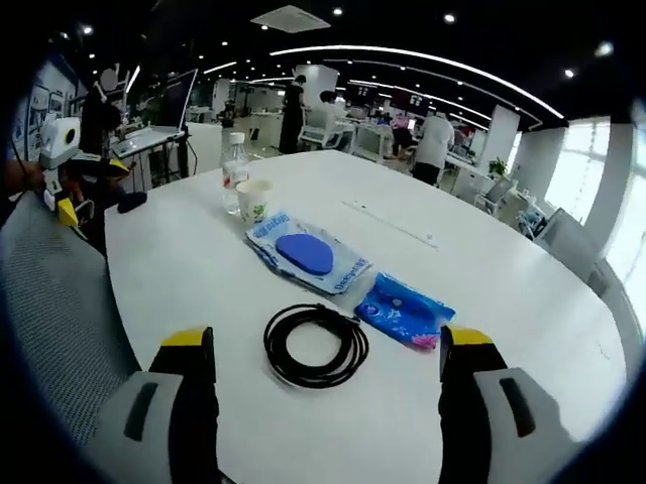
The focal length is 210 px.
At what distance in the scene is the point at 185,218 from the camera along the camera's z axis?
404 mm

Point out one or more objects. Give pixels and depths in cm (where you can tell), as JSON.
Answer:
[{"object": "small blue packet", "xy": [406, 311], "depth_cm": 28.2}, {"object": "water bottle", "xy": [234, 171]}, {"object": "paper cup", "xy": [253, 200], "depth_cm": 37.6}, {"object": "white tabletop", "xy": [485, 262], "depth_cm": 46.0}, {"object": "wet-wipe pack", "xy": [308, 257], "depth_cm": 35.3}, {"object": "coiled black cable", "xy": [316, 346]}]

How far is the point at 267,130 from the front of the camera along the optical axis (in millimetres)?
4425

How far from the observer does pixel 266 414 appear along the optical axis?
15.3cm

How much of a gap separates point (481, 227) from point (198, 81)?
20.678 feet

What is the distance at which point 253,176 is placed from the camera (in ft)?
2.15

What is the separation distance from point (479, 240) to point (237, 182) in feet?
2.34

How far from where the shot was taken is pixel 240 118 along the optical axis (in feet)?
15.99

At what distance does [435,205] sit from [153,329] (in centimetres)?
87.8

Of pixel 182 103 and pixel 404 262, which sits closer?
pixel 404 262

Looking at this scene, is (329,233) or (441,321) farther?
(329,233)

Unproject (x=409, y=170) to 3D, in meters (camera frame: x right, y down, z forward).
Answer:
(1.103, -0.896, 2.617)

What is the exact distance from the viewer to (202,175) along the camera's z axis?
0.62 metres

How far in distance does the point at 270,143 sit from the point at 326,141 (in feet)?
7.00

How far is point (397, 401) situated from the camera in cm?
18.0

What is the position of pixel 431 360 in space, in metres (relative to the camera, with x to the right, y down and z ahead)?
(0.142, 0.167, 0.230)

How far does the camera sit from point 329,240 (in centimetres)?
40.2

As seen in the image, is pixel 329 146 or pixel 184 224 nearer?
pixel 184 224
